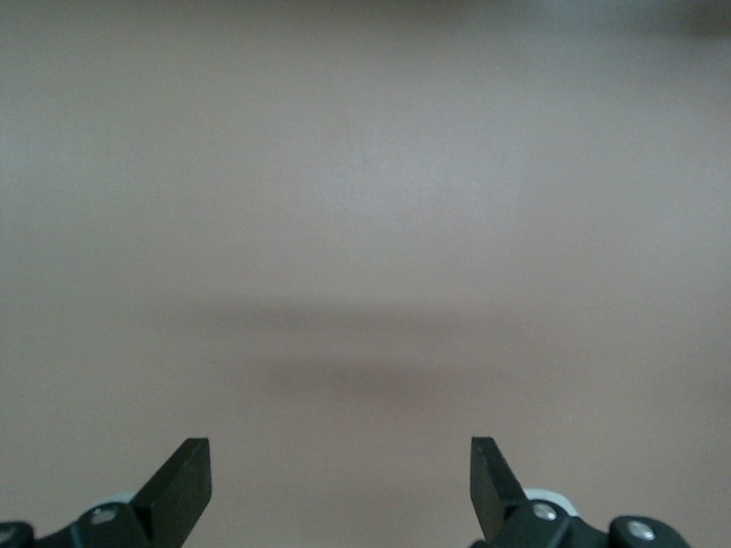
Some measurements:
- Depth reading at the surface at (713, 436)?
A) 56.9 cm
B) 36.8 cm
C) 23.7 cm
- A) 56.9 cm
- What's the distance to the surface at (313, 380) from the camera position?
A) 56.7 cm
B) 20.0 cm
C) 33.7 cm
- A) 56.7 cm
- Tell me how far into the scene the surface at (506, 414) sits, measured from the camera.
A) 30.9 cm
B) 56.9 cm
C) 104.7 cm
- B) 56.9 cm
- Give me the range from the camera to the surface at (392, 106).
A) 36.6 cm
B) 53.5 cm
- B) 53.5 cm
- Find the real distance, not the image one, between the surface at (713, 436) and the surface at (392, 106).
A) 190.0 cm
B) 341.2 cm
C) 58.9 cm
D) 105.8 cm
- C) 58.9 cm
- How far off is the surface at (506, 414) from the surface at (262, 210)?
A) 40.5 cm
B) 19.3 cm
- A) 40.5 cm
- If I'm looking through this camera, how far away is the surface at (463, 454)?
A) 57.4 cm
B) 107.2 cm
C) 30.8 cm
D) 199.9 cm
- A) 57.4 cm
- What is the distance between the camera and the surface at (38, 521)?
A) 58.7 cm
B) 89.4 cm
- A) 58.7 cm
